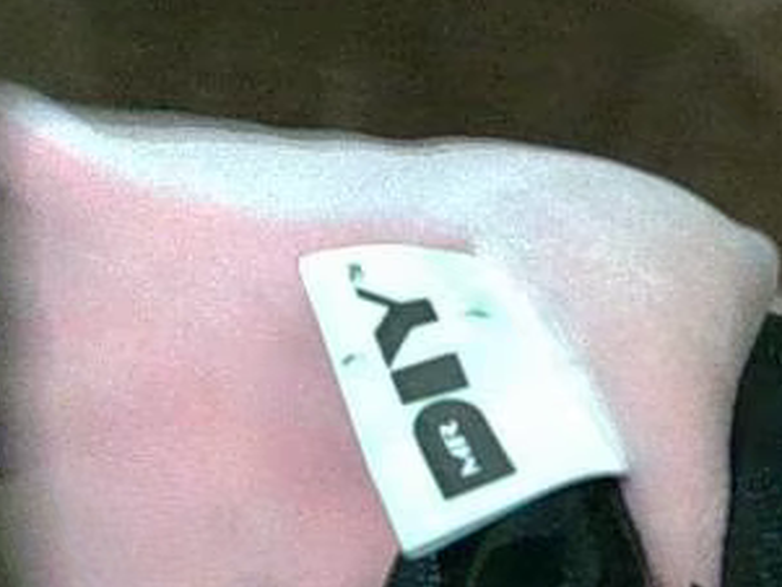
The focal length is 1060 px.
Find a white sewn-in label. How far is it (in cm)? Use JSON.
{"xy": [476, 409], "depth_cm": 7.0}
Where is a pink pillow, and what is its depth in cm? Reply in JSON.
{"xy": [198, 525], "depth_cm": 10.3}
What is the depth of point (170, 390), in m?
0.11
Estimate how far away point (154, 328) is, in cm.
11.2
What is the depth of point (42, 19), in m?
0.80
